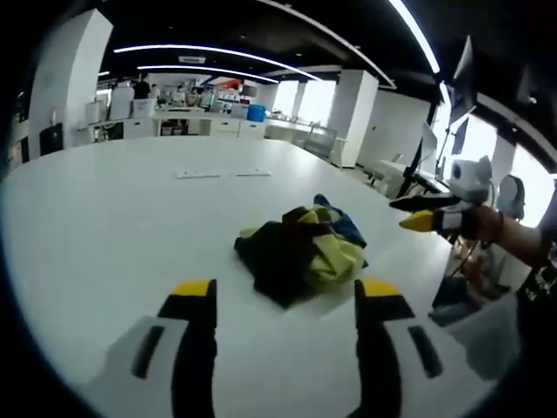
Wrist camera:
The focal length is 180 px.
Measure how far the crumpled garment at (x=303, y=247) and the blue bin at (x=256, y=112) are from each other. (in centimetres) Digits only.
264.8
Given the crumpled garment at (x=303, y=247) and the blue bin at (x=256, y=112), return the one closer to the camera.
crumpled garment
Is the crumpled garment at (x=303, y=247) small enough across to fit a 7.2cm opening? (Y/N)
N
